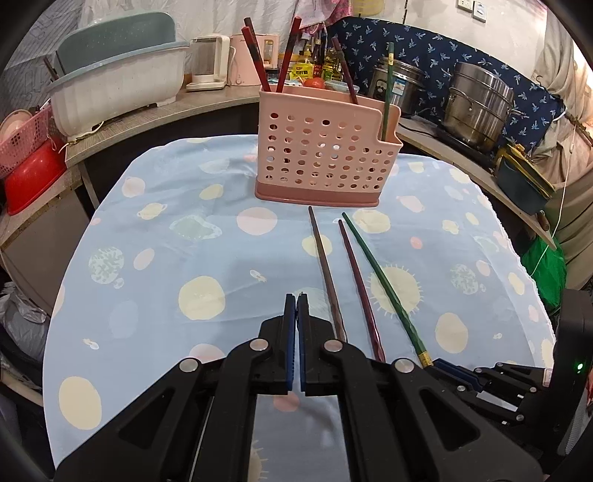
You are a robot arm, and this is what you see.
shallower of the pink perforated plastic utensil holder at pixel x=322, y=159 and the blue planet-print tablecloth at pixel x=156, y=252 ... blue planet-print tablecloth
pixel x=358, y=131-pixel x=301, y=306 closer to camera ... pixel x=301, y=306
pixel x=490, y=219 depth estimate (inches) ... 13.8
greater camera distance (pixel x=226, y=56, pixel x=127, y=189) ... pixel x=226, y=56
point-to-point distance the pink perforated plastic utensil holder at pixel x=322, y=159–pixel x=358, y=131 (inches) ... 2.2
